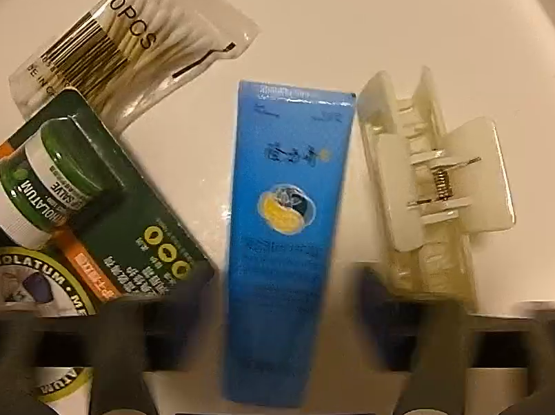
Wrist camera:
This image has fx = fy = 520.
Jaw opening for the blue-label pack located at [293, 132] (cm)?

3.5 cm

